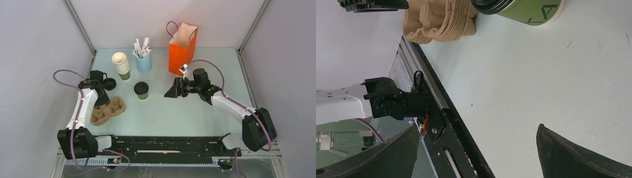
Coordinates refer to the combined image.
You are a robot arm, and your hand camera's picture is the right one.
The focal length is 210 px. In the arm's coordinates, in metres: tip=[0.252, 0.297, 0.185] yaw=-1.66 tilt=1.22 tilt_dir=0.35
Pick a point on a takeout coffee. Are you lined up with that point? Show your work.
Takeout coffee: pixel (519, 2)
Going straight down, the gripper lands at: (582, 131)
Error right in the picture ≈ -0.022 m
Error up in the picture ≈ 0.144 m
Picture right, in the arm's axes = (cos(yaw), sin(yaw)) = (cos(-1.66), sin(-1.66)) = (-0.089, -0.996)
Picture up, in the arm's axes = (-sin(yaw), cos(yaw)) = (0.996, -0.089)
Move = error right · picture right + error up · picture up = -0.022 · (-0.089, -0.996) + 0.144 · (0.996, -0.089) = (0.145, 0.009) m
New position = tip + move = (0.252, 0.297) + (0.145, 0.009) = (0.397, 0.306) m
Distance to move = √(0.145² + 0.009²) = 0.145 m
Lined up (within 0.02 m)? 0.145 ≥ 0.02, so no
